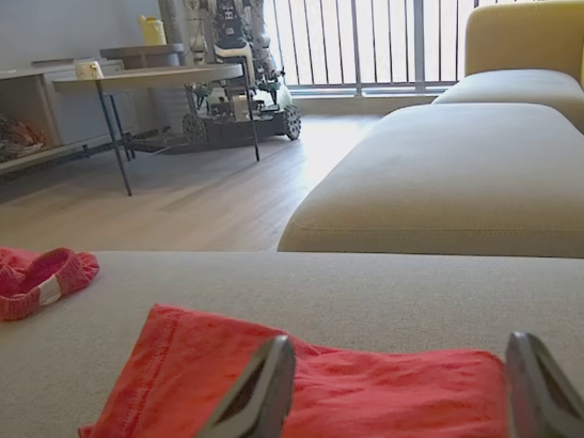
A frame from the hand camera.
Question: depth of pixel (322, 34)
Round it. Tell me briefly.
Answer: 4.2m, roughly.

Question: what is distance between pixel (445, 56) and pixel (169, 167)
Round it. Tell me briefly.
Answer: approx 2.2m

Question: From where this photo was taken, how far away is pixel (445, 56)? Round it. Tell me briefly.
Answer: 3.9m, roughly.

